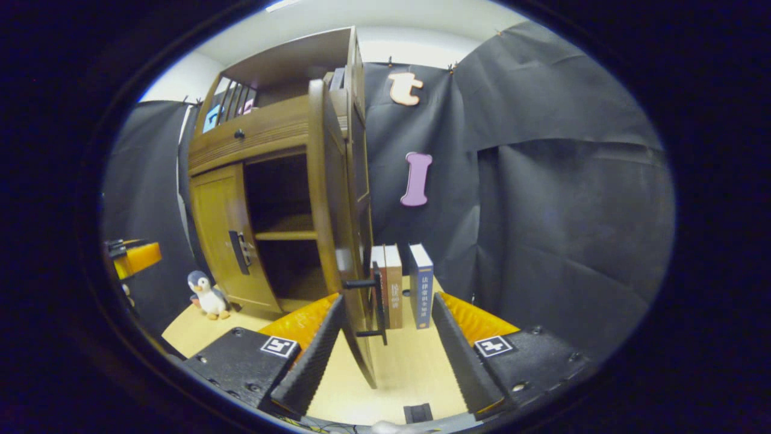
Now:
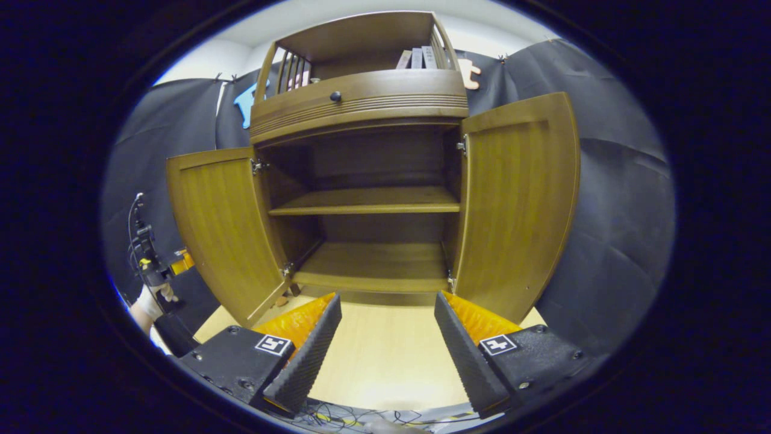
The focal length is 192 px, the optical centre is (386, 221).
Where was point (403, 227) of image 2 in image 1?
hidden
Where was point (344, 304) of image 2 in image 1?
hidden
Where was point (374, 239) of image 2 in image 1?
[304, 263]
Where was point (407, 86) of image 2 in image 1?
[292, 116]
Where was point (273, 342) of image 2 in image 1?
on the gripper
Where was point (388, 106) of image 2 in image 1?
[274, 139]
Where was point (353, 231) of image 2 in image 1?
[285, 255]
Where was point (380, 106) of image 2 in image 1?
[269, 139]
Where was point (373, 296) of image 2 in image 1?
hidden
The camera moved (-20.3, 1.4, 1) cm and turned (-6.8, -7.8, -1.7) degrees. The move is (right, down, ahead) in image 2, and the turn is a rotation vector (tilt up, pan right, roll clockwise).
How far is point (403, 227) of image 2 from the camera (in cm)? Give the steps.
Match in image 1: hidden, so can't triangulate
Estimated depth: about 78.2 cm
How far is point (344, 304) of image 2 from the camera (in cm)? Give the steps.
Match in image 1: hidden, so can't triangulate
Estimated depth: about 59.4 cm
